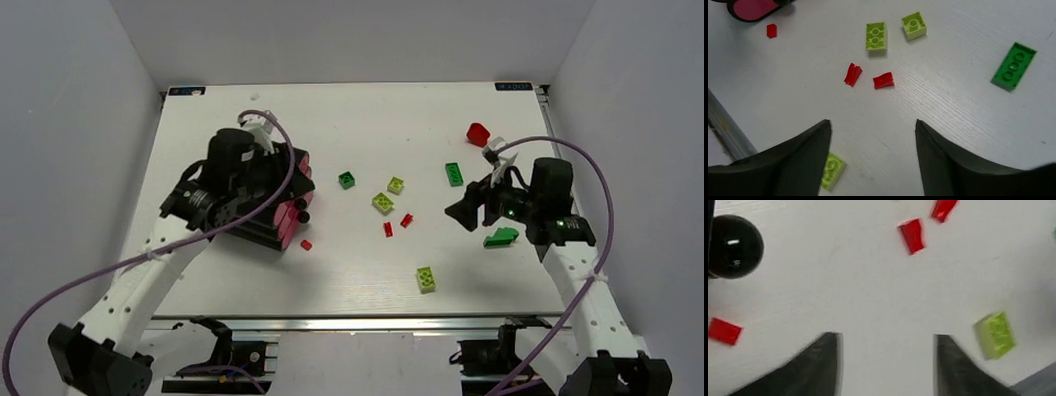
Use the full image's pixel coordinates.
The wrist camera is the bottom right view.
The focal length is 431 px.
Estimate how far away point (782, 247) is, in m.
0.371
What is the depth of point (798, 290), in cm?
37.9
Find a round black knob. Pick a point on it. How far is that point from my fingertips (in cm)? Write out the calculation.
Where the fingertips would meet: at (885, 343), depth ~ 14.9 cm
Round black knob: at (734, 245), depth ~ 19.6 cm
Ahead = object depth - fingertip depth = 19.6 - 14.9 = 4.7 cm
Right of the fingertips ~ -7.1 cm
Down from the fingertips ~ -3.9 cm
Total distance = sqrt(ahead**2 + right**2 + down**2) = sqrt(4.7**2 + (-7.1)**2 + (-3.9)**2) = 9.4 cm
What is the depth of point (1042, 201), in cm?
54.5
